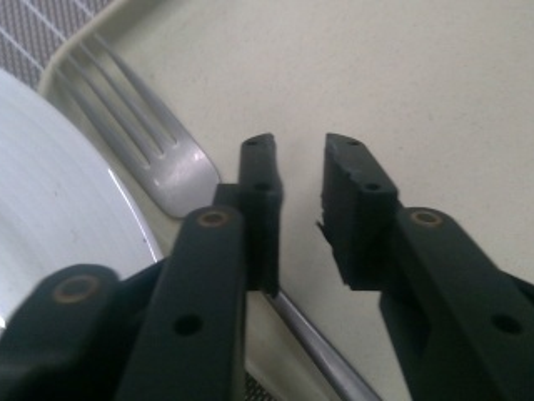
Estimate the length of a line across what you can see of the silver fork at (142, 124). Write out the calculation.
True size ≈ 2.3 cm
Opposite edges: (113, 149), (165, 105)
Apparent size = √((165 - 113)² + (149 - 105)²) = 68 px
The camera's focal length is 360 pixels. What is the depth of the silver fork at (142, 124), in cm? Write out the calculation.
Distance from the camera = focal length · true size / apparent size = 360 · 2.3 / 68 = 12.2 cm
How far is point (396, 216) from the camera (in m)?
0.076
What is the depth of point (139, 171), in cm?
12.3
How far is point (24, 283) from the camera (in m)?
0.107
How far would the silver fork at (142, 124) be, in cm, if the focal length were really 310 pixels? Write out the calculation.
Distance from the camera = focal length · true size / apparent size = 310 · 2.3 / 68 = 10.5 cm
